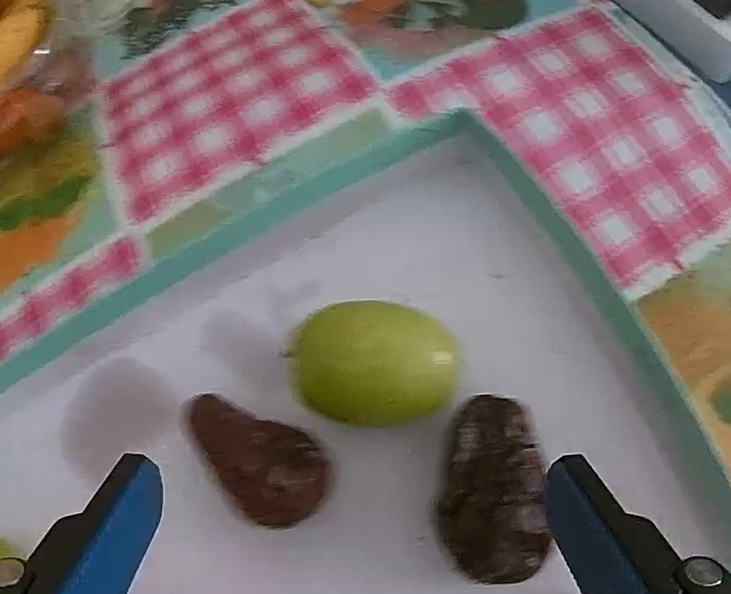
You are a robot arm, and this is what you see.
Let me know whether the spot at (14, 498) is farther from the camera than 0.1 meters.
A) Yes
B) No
A)
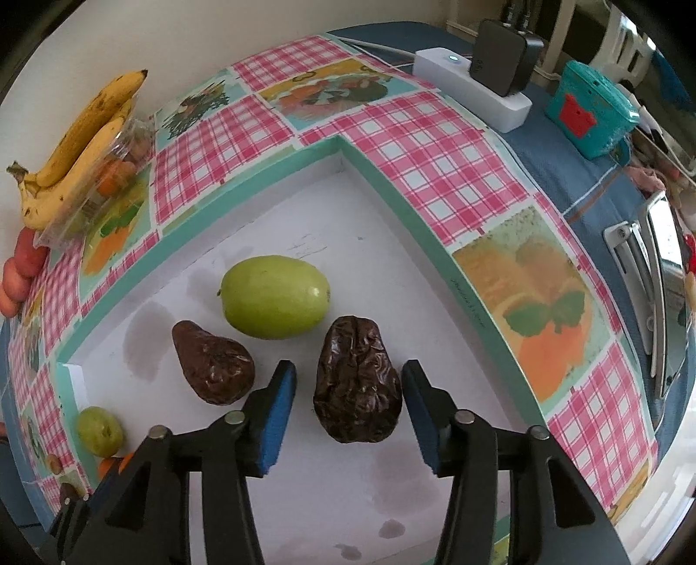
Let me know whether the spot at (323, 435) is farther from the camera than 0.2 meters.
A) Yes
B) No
B)
